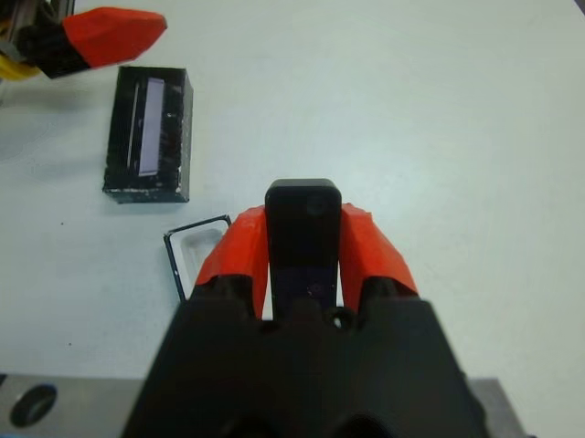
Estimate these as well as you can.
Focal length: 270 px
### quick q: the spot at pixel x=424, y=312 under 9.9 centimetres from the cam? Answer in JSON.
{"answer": true}

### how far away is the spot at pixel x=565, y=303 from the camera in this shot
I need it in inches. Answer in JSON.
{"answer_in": 9.8}

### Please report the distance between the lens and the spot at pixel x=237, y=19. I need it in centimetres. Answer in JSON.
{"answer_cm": 27.0}

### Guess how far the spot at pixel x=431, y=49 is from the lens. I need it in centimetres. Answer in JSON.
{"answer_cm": 29.7}

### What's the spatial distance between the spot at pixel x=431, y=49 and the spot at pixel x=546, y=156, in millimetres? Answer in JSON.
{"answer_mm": 168}

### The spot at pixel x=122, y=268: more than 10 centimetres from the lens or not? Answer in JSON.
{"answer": true}

